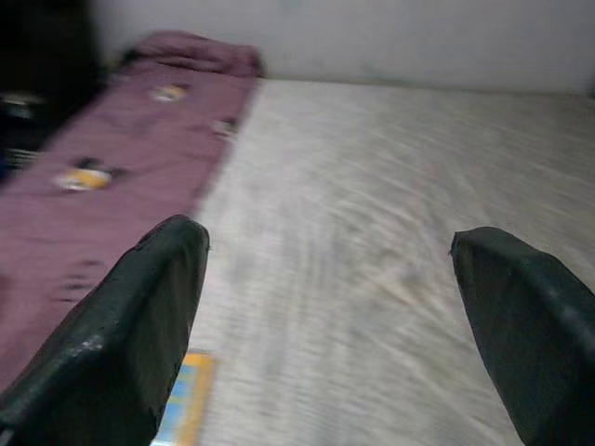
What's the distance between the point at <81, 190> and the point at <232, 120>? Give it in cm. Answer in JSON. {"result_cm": 42.8}
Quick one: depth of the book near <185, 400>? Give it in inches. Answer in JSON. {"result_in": 17.6}
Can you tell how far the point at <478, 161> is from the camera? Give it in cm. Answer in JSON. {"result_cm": 97.0}
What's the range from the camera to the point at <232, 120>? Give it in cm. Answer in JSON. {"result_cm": 103.7}
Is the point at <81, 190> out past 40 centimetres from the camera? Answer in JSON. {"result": true}
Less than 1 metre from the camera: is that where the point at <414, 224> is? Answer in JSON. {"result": true}
